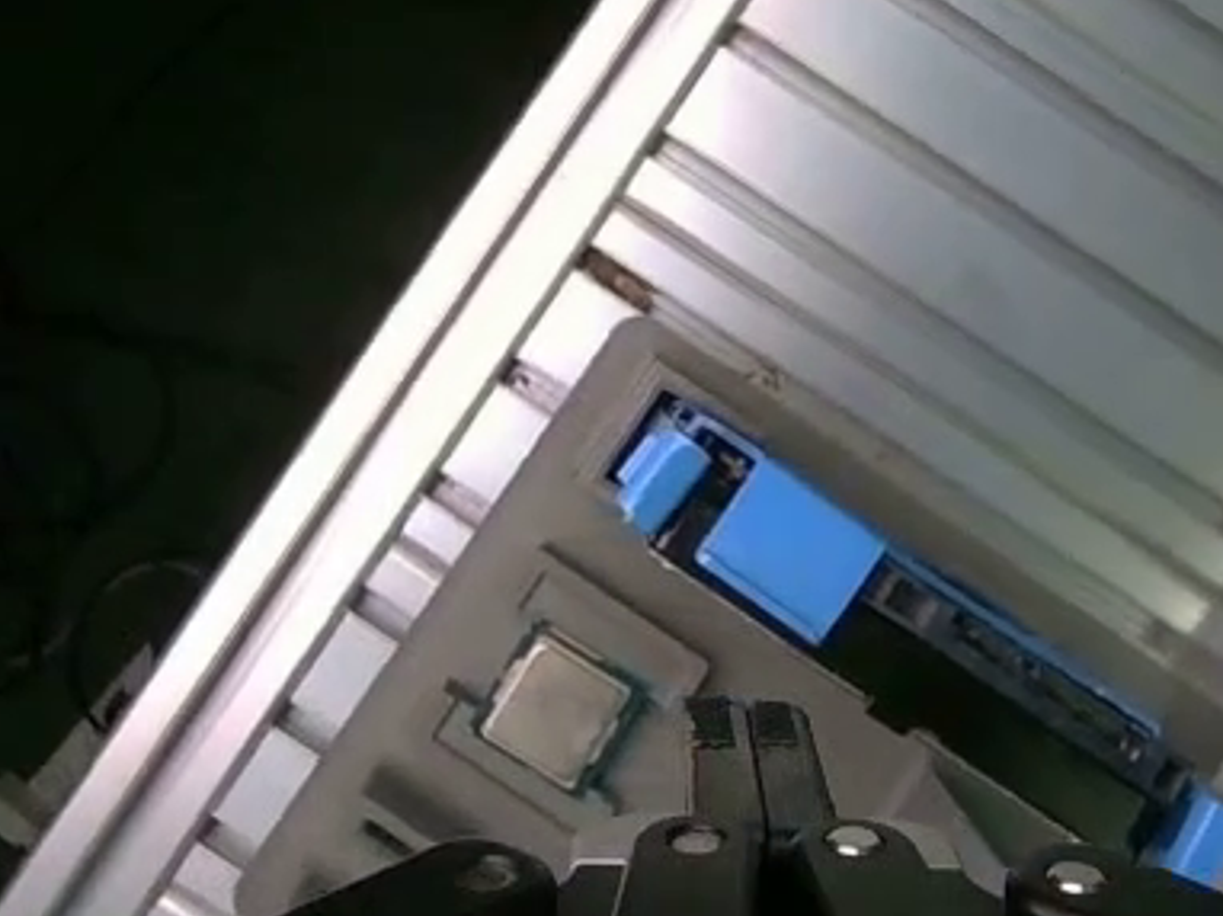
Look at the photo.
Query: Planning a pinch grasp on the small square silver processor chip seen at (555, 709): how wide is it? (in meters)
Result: 0.034 meters
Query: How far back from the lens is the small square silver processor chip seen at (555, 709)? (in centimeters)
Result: 34.8 centimeters
